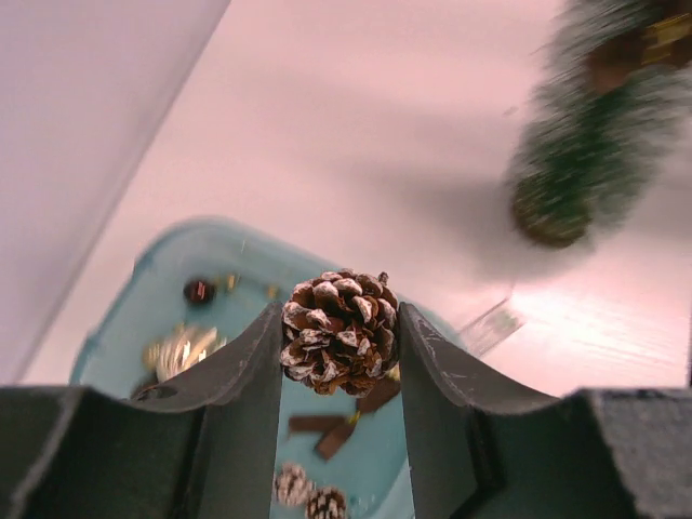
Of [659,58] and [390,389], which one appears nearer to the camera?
[659,58]

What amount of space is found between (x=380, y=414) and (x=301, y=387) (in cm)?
9.0

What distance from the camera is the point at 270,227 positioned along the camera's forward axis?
20.95 inches

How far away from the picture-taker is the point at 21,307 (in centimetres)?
50.7

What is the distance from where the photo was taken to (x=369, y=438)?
17.13 inches

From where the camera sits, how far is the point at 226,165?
0.57m

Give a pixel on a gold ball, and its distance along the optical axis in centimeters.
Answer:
(178, 348), 42.3 centimeters

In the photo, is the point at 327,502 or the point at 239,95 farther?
the point at 239,95

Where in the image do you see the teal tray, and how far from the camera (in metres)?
[120,325], 0.443 metres

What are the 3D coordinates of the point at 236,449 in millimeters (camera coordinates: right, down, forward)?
(-18, 30, 67)

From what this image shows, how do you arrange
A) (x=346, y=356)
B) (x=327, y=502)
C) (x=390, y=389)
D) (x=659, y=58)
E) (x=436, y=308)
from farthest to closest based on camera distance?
(x=436, y=308), (x=390, y=389), (x=327, y=502), (x=659, y=58), (x=346, y=356)

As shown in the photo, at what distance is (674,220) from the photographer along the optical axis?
0.47 metres

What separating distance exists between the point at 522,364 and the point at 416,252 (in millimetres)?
167

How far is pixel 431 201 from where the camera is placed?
0.52 m

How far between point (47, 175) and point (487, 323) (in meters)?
0.53

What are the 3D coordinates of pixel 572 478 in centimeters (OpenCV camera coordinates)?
(1.9, 1.9, 3.6)

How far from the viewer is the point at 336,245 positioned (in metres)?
0.51

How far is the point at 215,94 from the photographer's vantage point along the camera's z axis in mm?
617

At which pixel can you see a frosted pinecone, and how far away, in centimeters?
[341,330], 13.0 centimeters

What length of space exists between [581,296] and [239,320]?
38.3cm
